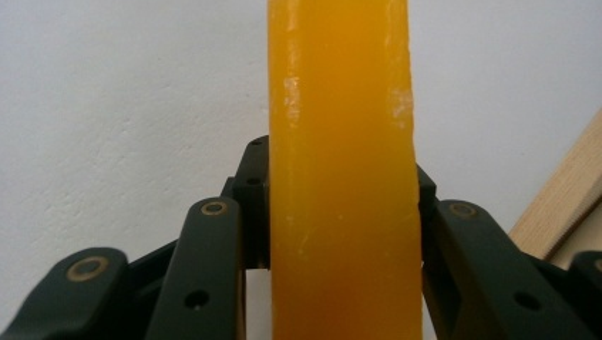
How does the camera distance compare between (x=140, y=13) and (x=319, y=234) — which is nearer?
(x=319, y=234)

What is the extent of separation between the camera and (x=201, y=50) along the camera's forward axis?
14.0cm

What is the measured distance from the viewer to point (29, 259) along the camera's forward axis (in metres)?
0.13

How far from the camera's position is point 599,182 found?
144mm

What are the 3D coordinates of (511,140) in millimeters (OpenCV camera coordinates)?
(98, -14, 143)

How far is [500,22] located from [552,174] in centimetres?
7.6

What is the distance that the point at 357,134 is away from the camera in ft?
0.24

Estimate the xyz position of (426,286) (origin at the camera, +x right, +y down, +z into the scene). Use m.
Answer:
(0.032, 0.030, 0.080)

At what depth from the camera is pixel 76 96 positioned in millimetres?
136

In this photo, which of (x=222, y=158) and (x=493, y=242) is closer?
(x=493, y=242)

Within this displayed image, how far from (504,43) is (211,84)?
0.14m

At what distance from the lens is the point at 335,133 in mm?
72

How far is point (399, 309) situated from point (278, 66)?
64mm

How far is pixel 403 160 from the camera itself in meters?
0.07

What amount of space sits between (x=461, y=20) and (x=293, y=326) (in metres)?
0.15

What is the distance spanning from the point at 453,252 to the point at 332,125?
0.125ft

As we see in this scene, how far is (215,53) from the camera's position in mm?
140

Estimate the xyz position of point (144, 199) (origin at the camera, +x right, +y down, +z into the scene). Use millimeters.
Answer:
(-68, 13, 134)

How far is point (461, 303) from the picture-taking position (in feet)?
0.20

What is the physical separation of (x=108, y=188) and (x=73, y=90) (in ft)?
0.15
